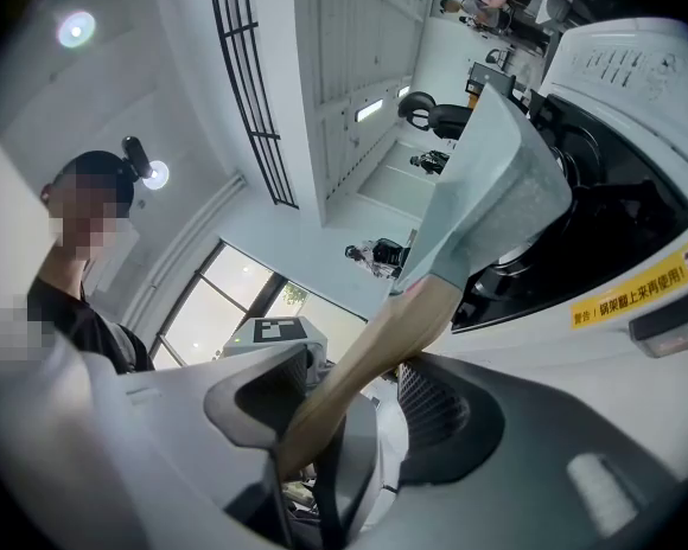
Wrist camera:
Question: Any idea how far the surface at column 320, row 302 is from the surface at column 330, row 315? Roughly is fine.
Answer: 0.3 metres.

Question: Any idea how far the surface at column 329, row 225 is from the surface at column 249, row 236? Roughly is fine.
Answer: 1.6 metres.

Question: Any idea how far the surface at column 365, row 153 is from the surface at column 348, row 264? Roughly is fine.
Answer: 3.1 metres.

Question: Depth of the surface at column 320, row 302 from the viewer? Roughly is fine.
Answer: 3.2 metres.

